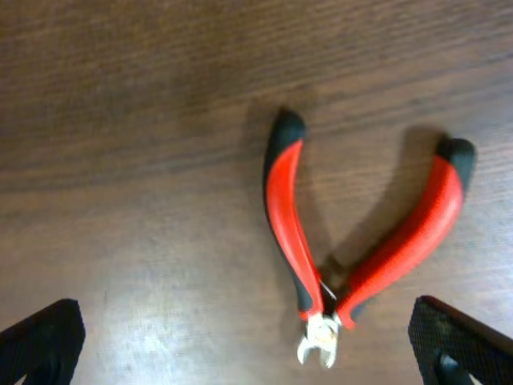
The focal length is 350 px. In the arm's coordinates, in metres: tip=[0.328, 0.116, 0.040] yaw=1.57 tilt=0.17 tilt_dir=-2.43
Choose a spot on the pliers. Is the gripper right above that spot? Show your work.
Pliers: pixel (405, 249)
Going straight down, the gripper lands at: (262, 237)
Gap right in the image ≈ 0.054 m
Gap up in the image ≈ 0.003 m
Image right, in the arm's axes = (cos(yaw), sin(yaw)) = (cos(1.57), sin(1.57)) = (0.001, 1.000)
Image up, in the arm's axes = (-sin(yaw), cos(yaw)) = (-1.000, 0.001)
Move = gap right · image right + gap up · image up = 0.054 · (0.001, 1.000) + 0.003 · (-1.000, 0.001) = (-0.003, 0.054) m
Goal = tip + move = (0.328, 0.116) + (-0.003, 0.054) = (0.325, 0.170) m
Length of the move = √((-0.003)² + 0.054²) = 0.054 m
Lined up (within 0.02 m)? 0.054 ≥ 0.02, so no
